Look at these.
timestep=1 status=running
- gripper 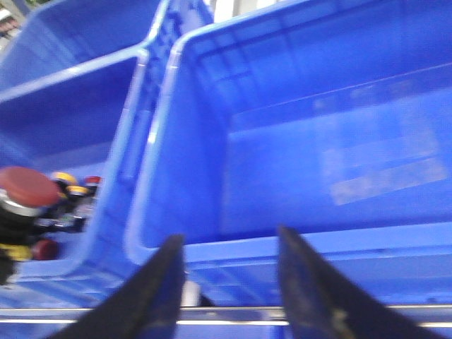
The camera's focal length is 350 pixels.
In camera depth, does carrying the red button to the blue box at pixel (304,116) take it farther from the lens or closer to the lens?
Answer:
farther
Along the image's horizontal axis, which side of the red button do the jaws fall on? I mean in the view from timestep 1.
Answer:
right
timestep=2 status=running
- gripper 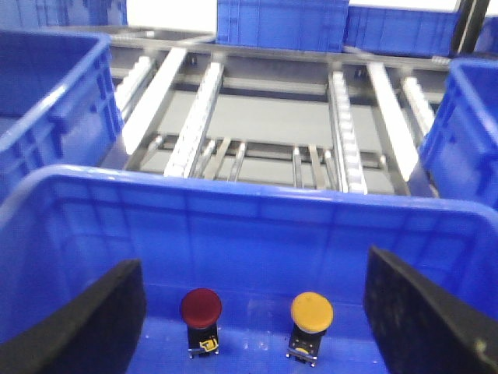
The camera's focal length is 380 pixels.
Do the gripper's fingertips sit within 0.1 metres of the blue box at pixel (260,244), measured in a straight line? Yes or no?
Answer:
No
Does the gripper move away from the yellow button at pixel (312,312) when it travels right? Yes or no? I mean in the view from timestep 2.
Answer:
No
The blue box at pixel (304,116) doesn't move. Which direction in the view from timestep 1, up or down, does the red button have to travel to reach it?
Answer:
up
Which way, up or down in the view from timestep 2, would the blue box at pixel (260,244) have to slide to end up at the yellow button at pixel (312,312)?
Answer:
down
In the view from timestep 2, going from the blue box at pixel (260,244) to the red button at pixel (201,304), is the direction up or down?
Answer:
down
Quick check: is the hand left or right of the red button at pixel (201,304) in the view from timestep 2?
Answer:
right
